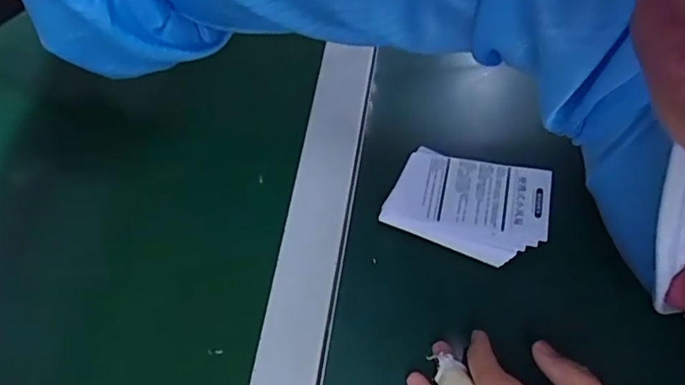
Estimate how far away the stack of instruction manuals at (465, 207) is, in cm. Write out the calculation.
Endpoints: (381, 205), (548, 236)
Real span ≈ 11.2 cm
Span in the image = √((548 - 381)² + (236 - 205)²) = 170 px
Focal length ≈ 550 px
Distance from the camera = focal length × real span / span in the image = 550 × 11.2 / 170 = 36.2 cm
